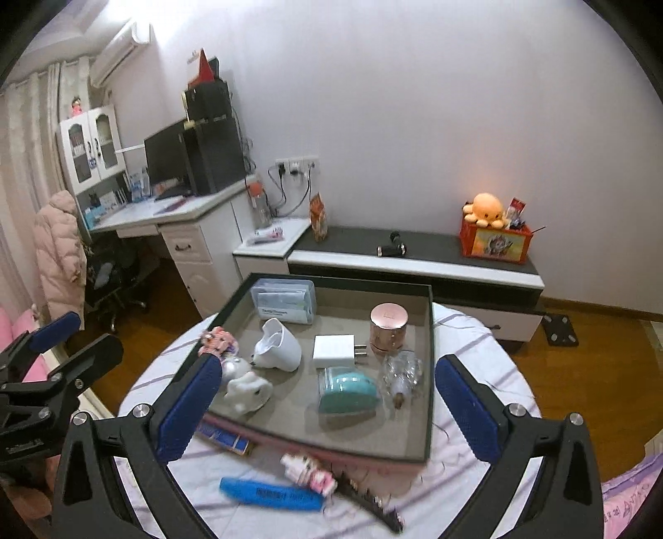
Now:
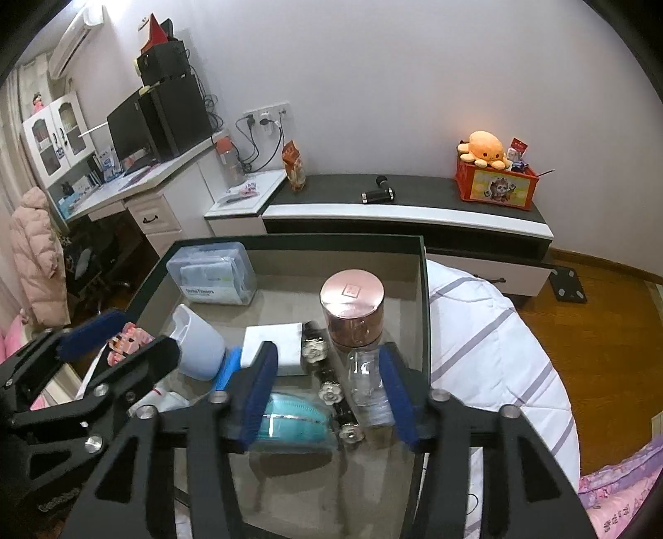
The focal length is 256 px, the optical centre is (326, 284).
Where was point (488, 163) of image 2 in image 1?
[488, 222]
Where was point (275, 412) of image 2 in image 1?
[349, 377]
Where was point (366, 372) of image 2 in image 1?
[393, 365]
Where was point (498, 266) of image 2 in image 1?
[494, 315]
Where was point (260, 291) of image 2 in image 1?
[318, 316]
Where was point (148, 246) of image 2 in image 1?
[170, 271]
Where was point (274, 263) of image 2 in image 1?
[330, 298]
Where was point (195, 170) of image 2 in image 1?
[228, 209]
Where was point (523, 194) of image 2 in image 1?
[518, 249]
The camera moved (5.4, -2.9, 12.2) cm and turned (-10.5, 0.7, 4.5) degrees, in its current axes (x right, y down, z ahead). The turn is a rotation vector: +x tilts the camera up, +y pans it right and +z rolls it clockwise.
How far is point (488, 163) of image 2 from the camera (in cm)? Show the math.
Match in image 1: (488, 222)
Lens distortion: too large to triangulate
Estimated depth ≈ 72.2 cm
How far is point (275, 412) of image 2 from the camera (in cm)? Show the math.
Match in image 1: (349, 377)
Lens distortion: too large to triangulate
Estimated depth ≈ 13.2 cm
